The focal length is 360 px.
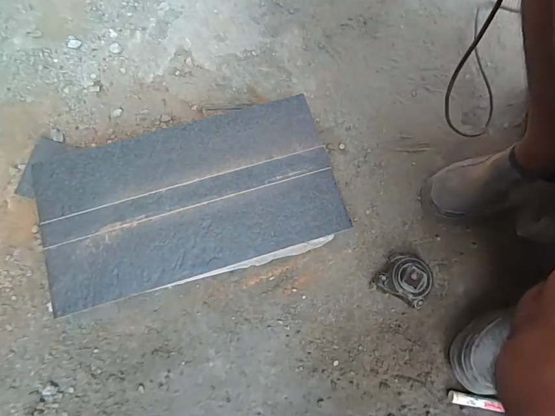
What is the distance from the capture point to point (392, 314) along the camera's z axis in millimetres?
559

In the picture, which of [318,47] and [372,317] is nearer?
[372,317]

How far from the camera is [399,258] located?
553mm

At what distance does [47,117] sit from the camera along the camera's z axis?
602 mm

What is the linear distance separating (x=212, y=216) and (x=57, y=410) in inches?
14.02

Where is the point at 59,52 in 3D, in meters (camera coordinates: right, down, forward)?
(-0.365, -0.260, 0.610)

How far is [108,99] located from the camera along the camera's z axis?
61.7cm

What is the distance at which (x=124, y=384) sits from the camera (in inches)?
20.73

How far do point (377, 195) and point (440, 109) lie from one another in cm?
21.1

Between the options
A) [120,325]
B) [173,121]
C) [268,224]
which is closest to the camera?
[268,224]

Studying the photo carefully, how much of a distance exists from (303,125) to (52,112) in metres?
0.419

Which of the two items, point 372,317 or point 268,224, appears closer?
point 268,224

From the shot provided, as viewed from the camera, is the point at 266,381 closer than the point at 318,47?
Yes

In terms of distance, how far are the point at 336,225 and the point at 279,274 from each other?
12.7 centimetres

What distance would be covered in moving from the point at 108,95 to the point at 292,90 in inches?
12.36

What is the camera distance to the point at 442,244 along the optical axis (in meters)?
0.594

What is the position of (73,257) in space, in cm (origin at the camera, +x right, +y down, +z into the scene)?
(-26.8, 6.5, 47.7)

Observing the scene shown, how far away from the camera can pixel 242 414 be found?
20.64 inches

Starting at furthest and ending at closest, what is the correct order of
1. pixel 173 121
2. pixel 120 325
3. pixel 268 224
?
pixel 173 121, pixel 120 325, pixel 268 224

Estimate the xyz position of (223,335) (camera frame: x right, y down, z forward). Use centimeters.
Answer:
(-8.1, 19.0, 54.4)

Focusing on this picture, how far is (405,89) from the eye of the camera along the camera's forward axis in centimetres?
66.3

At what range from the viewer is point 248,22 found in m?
0.658

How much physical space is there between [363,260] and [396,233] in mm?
74
